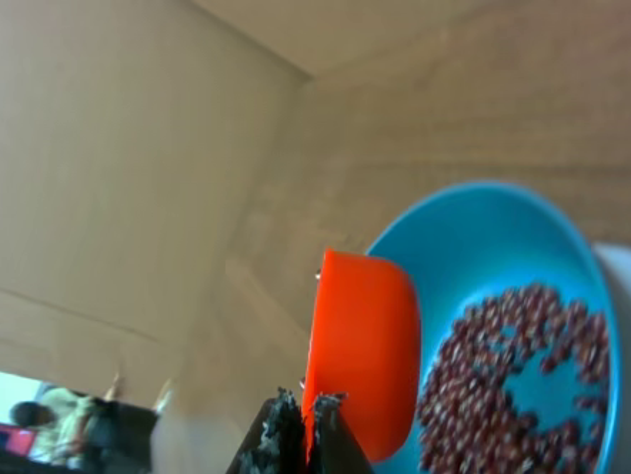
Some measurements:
With the gripper as reference, the bowl at pixel x=483, y=240 sits to the right.
